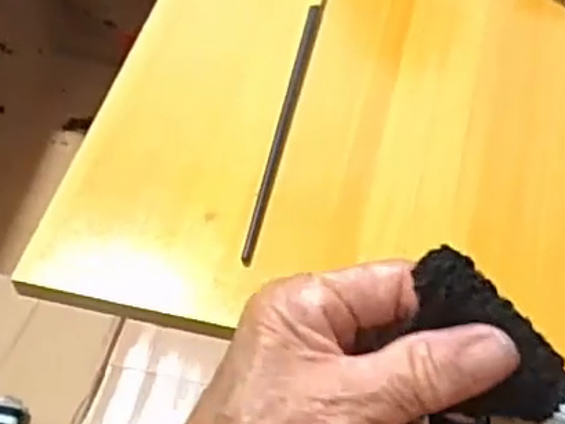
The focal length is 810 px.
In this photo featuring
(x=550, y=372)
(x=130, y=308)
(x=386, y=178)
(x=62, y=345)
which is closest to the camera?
(x=550, y=372)

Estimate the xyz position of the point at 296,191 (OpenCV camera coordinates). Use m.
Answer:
(0.008, -0.011, 0.445)

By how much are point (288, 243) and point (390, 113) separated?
0.11 m

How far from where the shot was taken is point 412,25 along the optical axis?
529mm

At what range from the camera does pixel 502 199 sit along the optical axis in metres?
0.44

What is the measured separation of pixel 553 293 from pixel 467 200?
0.07 m

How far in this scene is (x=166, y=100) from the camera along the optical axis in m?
0.48

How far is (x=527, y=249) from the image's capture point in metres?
0.42

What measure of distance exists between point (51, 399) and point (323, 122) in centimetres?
34.0

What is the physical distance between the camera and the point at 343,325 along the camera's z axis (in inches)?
10.29

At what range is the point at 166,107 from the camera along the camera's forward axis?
1.576ft

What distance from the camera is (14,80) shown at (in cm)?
130.3

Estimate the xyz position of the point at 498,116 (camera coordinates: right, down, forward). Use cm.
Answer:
(12.6, -5.5, 47.9)

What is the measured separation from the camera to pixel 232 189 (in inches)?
17.38

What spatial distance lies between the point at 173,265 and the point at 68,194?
75 millimetres

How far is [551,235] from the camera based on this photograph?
1.396 ft

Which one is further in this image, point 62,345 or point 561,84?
point 62,345

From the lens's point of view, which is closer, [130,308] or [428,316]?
[428,316]

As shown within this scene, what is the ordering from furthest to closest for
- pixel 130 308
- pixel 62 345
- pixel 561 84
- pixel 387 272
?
pixel 62 345 > pixel 561 84 > pixel 130 308 > pixel 387 272

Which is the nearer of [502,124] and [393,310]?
[393,310]

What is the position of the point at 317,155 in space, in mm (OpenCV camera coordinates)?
(19, -31, 461)

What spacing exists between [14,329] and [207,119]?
330 millimetres

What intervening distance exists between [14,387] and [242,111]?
0.34 m
